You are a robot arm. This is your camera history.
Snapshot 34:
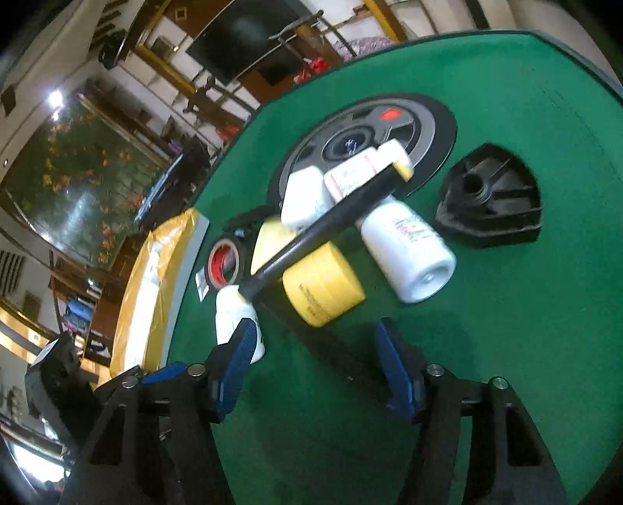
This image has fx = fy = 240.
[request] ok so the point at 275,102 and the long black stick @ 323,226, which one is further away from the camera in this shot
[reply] point at 275,102
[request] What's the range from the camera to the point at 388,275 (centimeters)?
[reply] 11.7
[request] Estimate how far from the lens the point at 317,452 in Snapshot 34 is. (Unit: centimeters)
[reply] 10.5
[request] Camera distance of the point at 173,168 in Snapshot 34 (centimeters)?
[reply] 156.9
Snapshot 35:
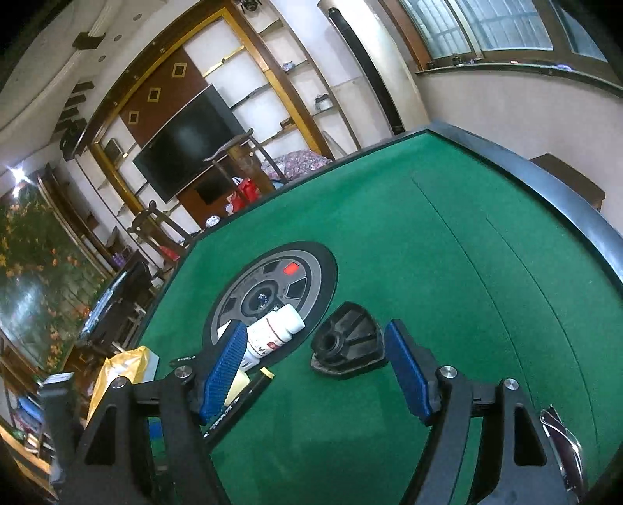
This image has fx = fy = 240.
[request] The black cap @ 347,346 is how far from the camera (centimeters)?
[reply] 18.1
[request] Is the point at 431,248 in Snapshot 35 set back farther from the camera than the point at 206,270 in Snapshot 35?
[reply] No.
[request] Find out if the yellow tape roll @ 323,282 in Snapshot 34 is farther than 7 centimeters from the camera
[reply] Yes.
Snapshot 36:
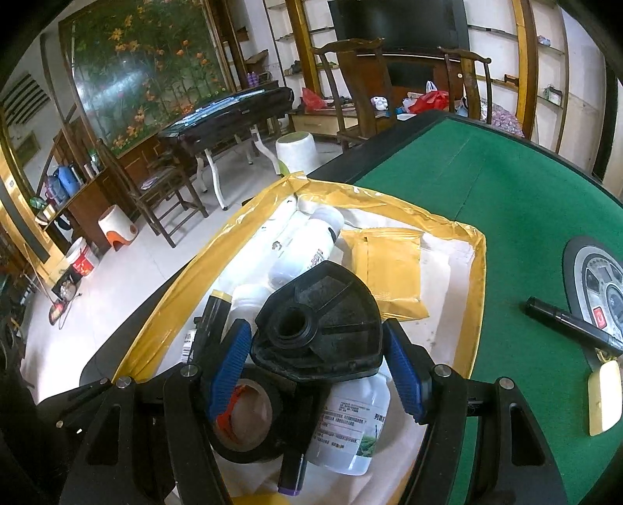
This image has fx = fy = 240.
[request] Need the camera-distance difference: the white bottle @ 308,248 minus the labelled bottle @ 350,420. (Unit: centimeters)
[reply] 7.3
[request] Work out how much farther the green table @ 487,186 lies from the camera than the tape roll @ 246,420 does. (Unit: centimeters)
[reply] 12.6
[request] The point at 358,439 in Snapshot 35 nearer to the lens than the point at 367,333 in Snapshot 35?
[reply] Yes.
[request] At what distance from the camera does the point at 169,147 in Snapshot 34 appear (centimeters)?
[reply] 259.5
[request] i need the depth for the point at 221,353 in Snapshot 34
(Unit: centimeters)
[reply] 8.7
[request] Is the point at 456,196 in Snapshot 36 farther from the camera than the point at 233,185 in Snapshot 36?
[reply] No.
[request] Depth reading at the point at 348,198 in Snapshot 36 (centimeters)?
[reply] 19.4
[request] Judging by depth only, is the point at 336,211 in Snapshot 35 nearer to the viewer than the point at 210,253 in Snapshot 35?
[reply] Yes.
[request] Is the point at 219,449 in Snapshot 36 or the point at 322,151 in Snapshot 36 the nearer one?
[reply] point at 219,449 in Snapshot 36
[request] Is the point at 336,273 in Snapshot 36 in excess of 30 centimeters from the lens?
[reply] No.
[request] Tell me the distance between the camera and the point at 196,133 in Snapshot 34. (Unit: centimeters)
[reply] 257.5
